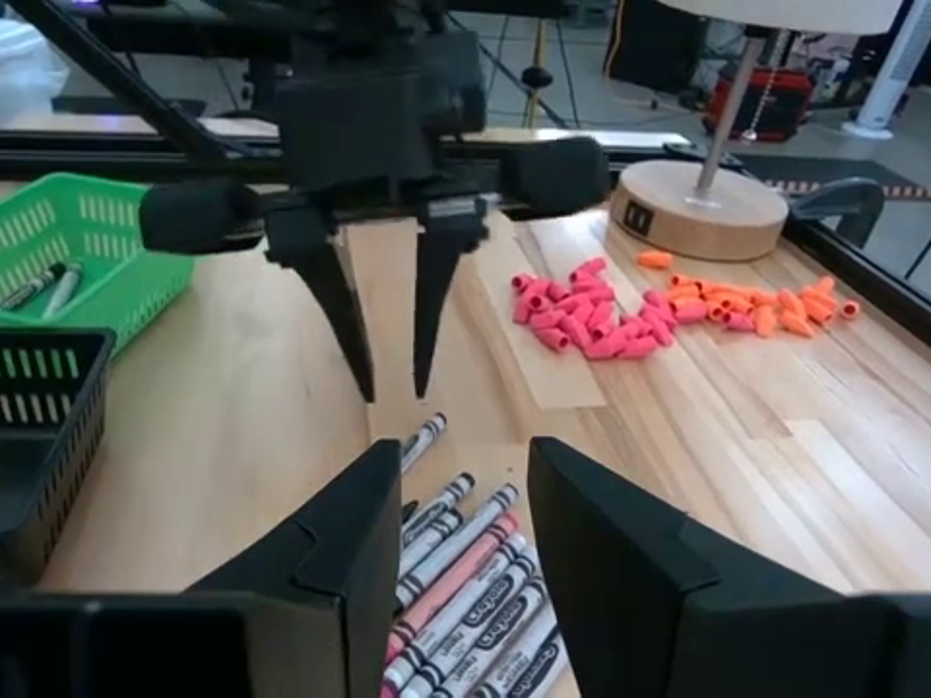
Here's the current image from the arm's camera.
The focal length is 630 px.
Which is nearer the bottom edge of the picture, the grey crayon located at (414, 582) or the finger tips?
the grey crayon located at (414, 582)
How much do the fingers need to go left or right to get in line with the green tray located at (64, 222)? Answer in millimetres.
248 mm left
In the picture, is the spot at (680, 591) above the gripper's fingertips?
no
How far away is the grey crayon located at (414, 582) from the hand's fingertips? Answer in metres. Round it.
around 0.15 m
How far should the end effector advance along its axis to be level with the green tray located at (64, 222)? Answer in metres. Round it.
around 0.34 m
